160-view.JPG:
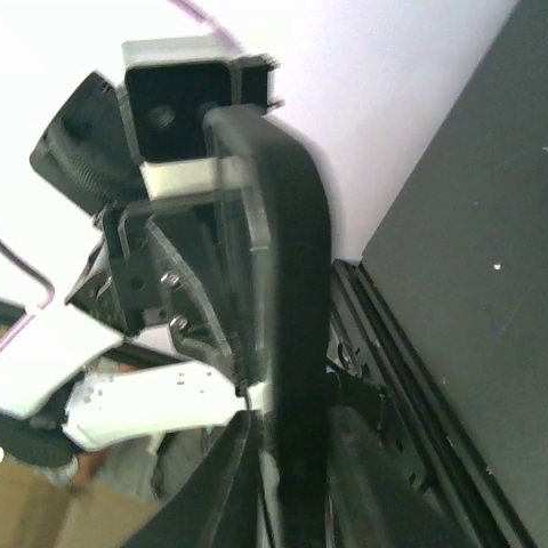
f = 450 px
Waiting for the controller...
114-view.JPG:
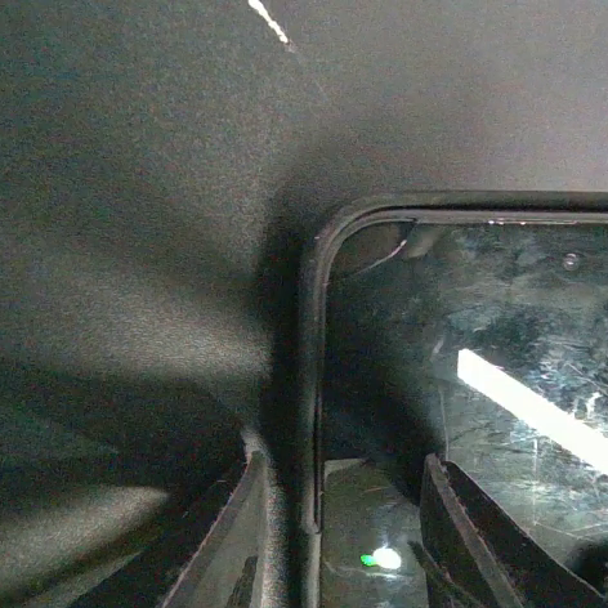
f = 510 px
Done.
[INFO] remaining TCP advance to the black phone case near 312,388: 0.7 cm
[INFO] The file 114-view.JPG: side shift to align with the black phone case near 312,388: 0.6 cm to the left
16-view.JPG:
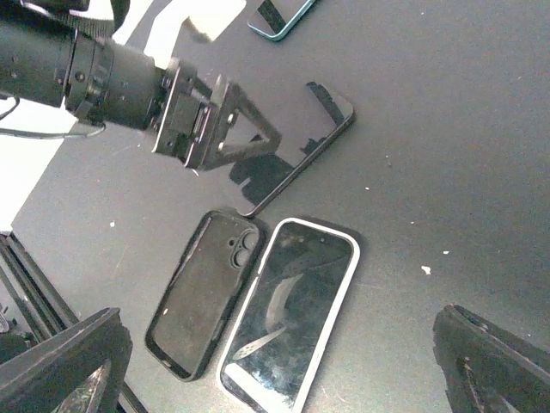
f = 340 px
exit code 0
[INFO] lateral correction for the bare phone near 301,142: right
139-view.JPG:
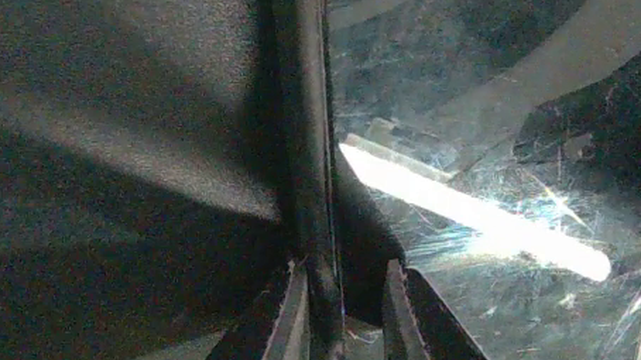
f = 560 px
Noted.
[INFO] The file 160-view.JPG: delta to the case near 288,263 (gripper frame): 0.1 cm to the left, 4.4 cm up and 0.9 cm back
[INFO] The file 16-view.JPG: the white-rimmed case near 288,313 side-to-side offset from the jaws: 0.8 cm to the right
